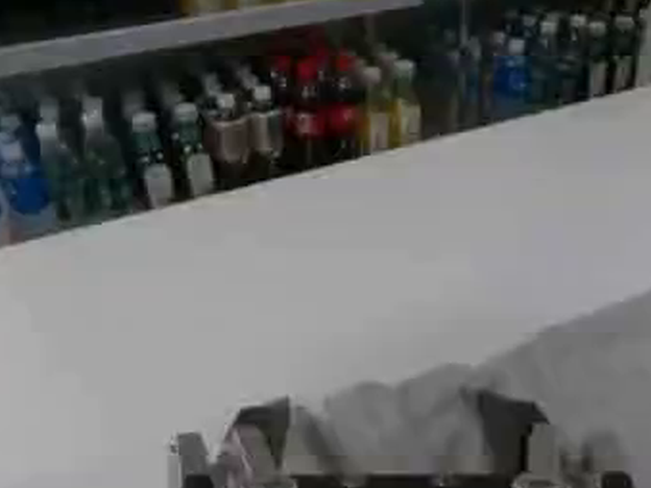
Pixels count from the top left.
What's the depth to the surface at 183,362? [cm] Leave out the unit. 24.3
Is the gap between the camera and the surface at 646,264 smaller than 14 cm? no
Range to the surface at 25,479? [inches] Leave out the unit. 8.1
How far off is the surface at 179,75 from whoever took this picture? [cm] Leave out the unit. 113.2
